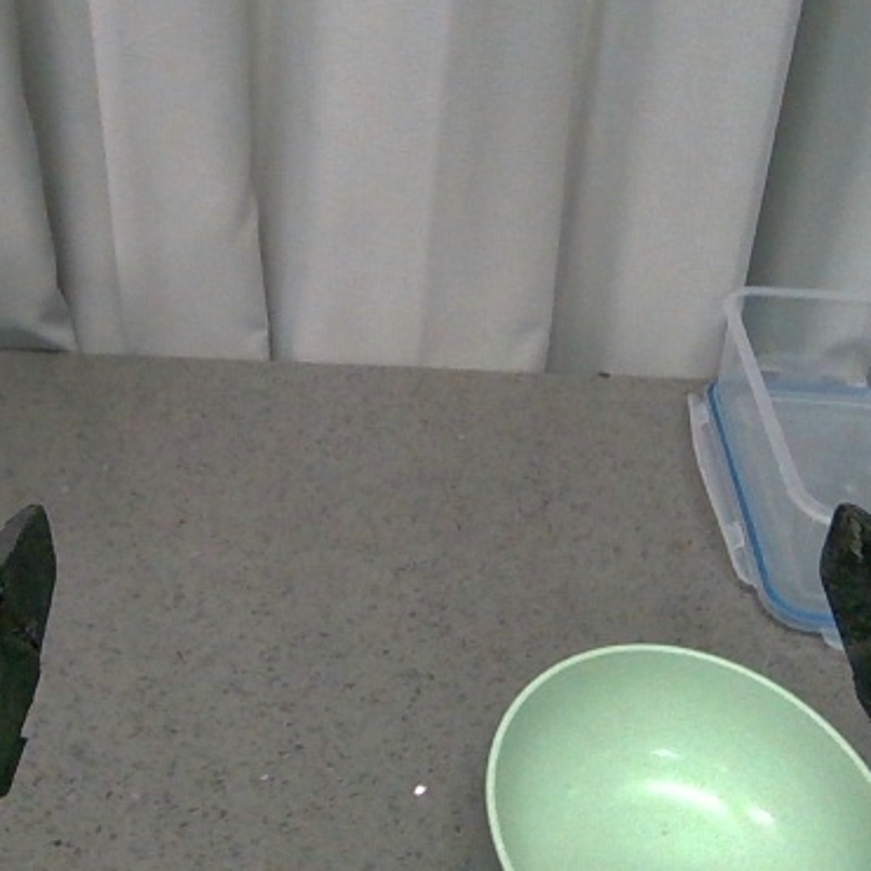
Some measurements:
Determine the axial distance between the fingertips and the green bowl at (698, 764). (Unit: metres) 0.154 metres.
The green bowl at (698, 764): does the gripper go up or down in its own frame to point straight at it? Down.
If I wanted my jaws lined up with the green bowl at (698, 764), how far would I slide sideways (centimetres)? 13.1 centimetres to the right.
